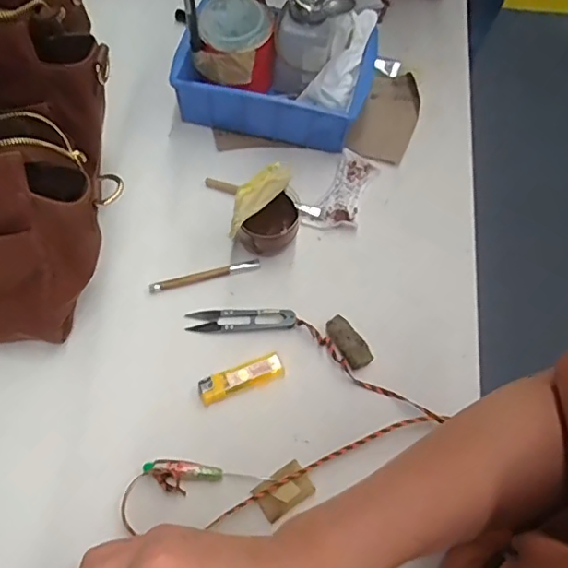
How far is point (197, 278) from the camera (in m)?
0.53
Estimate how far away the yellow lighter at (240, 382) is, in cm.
48.5
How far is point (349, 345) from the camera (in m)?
0.49
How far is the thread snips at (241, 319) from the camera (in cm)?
50.9
